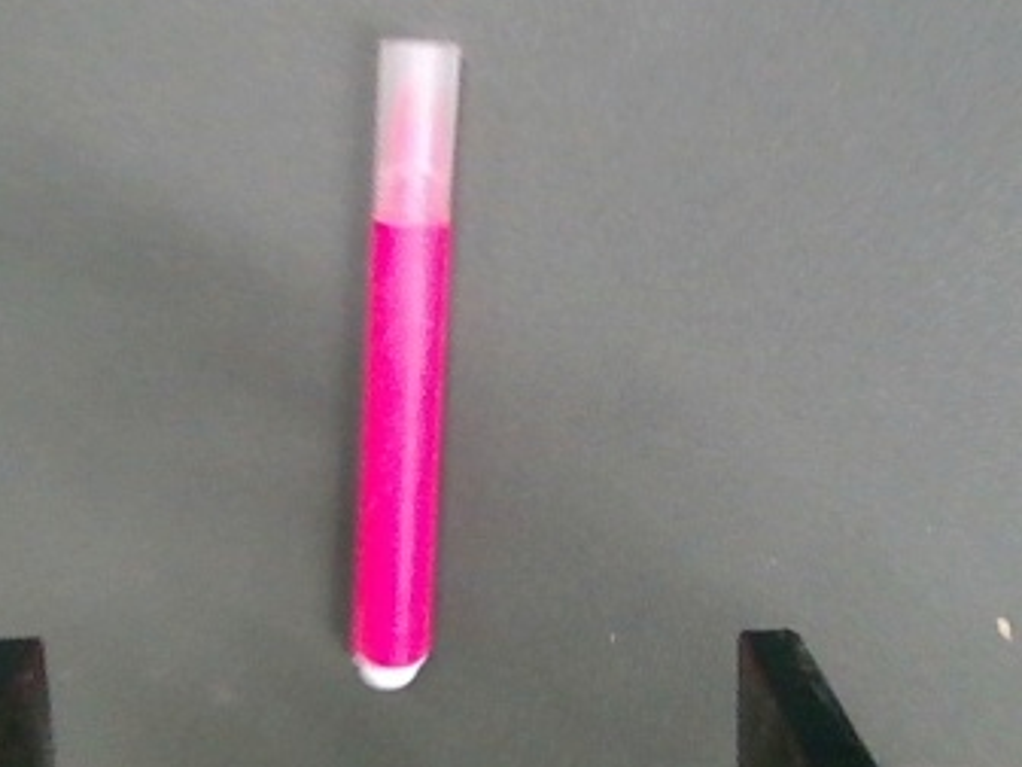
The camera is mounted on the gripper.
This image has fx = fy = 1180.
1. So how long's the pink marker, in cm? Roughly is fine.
14 cm
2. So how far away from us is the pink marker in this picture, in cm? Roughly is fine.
24 cm
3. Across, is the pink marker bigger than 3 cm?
no
